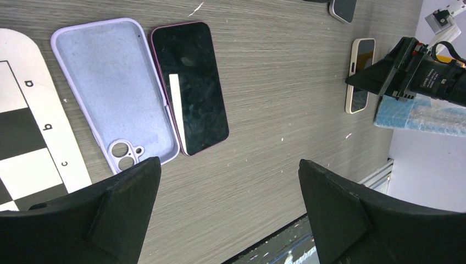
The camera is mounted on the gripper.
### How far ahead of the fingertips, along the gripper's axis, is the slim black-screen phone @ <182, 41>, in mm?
Approx. 154 mm.

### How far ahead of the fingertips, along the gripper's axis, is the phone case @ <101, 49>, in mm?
Approx. 112 mm.

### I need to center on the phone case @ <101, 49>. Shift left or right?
Left!

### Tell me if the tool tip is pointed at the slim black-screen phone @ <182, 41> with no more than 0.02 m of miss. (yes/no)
no

